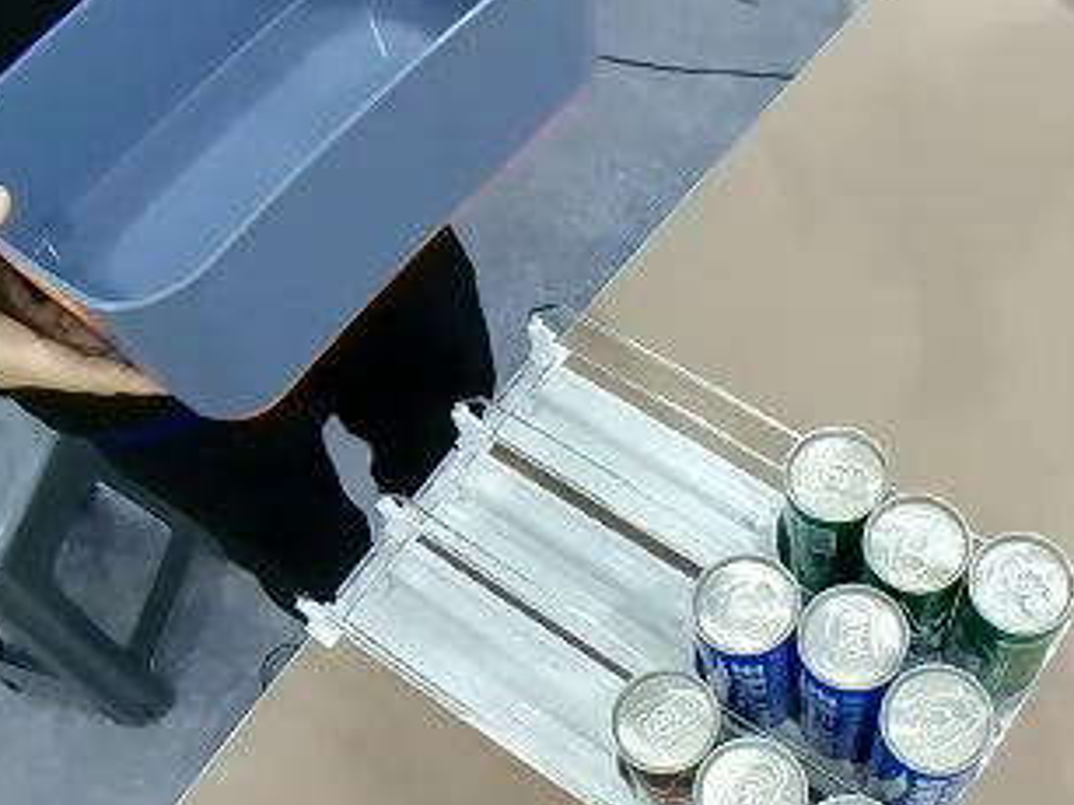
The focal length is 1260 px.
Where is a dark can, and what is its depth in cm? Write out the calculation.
Position in the image: (855, 628)
Endpoints: (800, 656), (887, 685)
Apparent span = √((887 − 800)² + (685 − 656)²) = 92 px
True span ≈ 4.1 cm
Depth = focal length × true span / apparent span = 1260 × 4.1 / 92 = 56.2 cm
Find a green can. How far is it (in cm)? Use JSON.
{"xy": [1019, 603], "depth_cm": 57.4}
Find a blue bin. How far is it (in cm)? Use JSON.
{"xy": [288, 89], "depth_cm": 58.7}
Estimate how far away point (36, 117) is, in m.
0.504
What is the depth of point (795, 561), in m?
0.642
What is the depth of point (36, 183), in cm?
52.3
